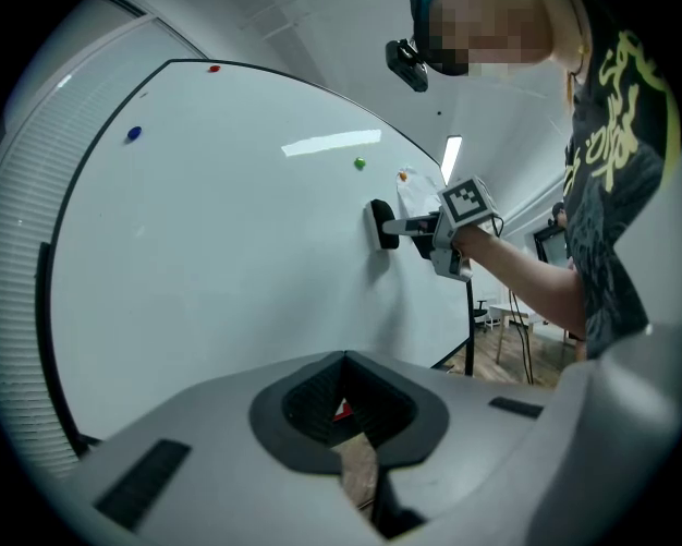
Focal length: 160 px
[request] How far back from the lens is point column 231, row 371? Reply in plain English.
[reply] 0.18 m.
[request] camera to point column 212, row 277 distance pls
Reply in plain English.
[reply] Its depth is about 0.19 m.
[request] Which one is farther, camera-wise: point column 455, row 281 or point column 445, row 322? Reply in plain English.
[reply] I'd go with point column 455, row 281.
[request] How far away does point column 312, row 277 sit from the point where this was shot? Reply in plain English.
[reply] 0.26 m, roughly.
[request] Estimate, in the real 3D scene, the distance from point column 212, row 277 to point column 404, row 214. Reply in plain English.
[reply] 0.45 m or so.
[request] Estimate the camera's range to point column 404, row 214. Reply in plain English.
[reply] The camera is 0.42 m from point column 404, row 214.
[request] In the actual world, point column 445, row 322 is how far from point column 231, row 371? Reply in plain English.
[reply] Roughly 0.55 m.
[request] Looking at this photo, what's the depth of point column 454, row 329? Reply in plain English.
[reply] Depth: 0.49 m.
